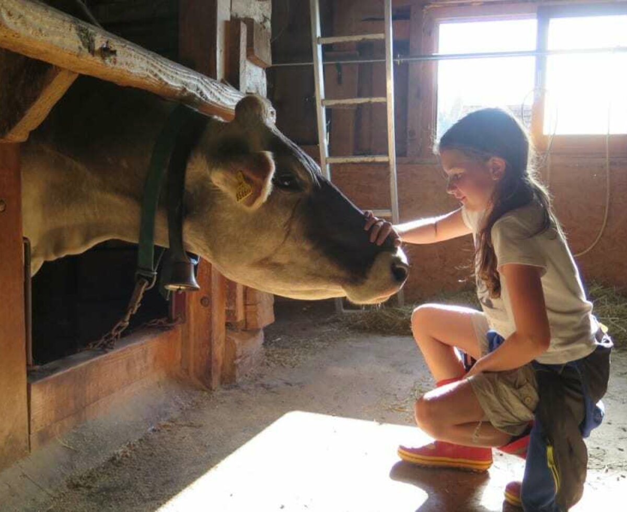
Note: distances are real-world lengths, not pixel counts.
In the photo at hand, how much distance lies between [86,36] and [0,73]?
1.16 feet

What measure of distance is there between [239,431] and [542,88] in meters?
4.36

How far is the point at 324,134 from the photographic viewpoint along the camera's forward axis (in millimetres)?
5078

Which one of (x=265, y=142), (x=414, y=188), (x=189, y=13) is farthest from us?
(x=414, y=188)

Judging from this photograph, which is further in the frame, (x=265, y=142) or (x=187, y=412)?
(x=187, y=412)

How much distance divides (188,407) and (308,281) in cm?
141

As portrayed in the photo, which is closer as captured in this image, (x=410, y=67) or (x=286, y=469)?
(x=286, y=469)

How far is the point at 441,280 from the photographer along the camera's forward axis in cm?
567

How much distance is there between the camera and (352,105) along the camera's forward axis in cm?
624

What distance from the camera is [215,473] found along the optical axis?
2.22 meters

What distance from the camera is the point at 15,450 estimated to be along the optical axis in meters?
1.97

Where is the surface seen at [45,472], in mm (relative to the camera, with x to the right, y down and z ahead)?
(-896, 725, 2047)

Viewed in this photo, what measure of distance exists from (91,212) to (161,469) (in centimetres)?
99

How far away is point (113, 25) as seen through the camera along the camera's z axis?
10.3 ft

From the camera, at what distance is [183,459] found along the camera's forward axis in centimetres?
234

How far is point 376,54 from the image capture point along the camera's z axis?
20.5ft

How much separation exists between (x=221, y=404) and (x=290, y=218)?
153cm

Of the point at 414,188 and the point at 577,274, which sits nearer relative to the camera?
the point at 577,274

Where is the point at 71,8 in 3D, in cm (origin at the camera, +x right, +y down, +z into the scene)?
(-76, -78, 192)

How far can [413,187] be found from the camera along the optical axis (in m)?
5.70

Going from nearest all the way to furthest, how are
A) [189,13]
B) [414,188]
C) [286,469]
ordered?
[286,469] → [189,13] → [414,188]

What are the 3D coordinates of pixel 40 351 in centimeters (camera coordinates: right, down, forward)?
(-158, 55, 353)

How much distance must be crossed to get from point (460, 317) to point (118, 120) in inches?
53.8
